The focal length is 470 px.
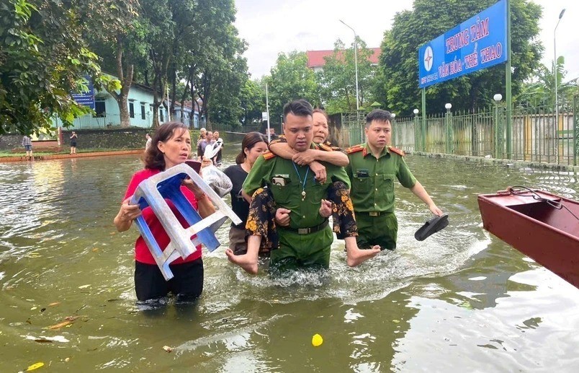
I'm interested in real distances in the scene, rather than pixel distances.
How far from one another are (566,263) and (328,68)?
3980cm

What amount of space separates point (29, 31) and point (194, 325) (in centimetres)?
597

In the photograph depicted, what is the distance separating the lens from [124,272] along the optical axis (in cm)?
501

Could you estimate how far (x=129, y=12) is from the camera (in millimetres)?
11961

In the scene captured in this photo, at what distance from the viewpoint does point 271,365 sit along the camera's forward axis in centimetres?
282

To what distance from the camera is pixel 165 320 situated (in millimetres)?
3486

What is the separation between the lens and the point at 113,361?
9.51ft

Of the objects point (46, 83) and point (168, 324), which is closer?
point (168, 324)

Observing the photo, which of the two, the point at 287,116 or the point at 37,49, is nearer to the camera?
the point at 287,116

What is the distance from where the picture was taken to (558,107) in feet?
42.3

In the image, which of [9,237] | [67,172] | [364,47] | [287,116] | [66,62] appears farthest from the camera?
[364,47]

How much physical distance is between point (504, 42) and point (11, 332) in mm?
15791

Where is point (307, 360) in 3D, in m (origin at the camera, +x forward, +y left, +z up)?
(2.86, -0.11, -1.05)

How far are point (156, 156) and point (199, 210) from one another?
1.59 ft

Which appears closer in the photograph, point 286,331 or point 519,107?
point 286,331

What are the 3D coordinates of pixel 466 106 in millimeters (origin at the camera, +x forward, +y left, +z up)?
(29781, -11102, 5019)

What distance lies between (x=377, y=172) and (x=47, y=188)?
430 inches

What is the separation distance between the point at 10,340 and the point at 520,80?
31699 mm

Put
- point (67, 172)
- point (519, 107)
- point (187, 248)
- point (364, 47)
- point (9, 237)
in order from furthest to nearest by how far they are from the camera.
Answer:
point (364, 47) → point (67, 172) → point (519, 107) → point (9, 237) → point (187, 248)

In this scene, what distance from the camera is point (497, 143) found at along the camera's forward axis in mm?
15680

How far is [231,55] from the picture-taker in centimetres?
3541

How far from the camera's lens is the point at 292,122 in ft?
11.1

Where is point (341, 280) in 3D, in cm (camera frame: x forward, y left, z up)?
(429, -47, -85)
